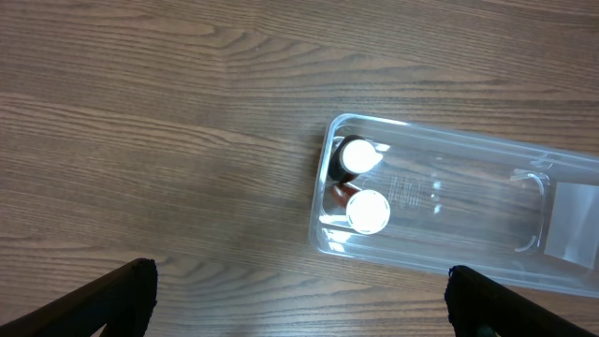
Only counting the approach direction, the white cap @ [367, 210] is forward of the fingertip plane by 127 mm.
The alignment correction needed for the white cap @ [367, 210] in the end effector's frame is 52 mm to the right and 60 mm down.
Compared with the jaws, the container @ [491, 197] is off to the right.
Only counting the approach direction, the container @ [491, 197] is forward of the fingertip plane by 262 mm.
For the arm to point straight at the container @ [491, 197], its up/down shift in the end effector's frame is 130 mm down.
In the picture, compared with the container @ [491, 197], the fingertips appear lower.
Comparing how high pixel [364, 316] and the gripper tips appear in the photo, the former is lower.
